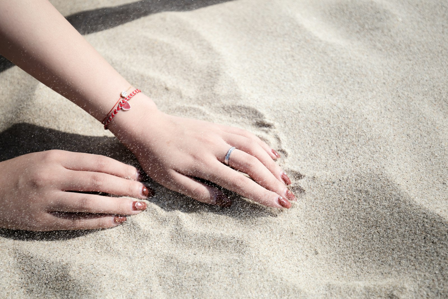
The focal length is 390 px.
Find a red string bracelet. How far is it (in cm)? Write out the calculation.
Location: (122, 106)
Endpoints: (104, 129), (138, 89)
Span in the image = √((138 − 104)² + (129 − 89)²) = 52 px
Physical span ≈ 5.2 cm
Depth = focal length × physical span ÷ span in the image = 390 × 5.2 ÷ 52 = 39.0 cm
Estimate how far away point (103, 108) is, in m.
0.384
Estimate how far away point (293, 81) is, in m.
0.467
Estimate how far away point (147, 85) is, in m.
0.478
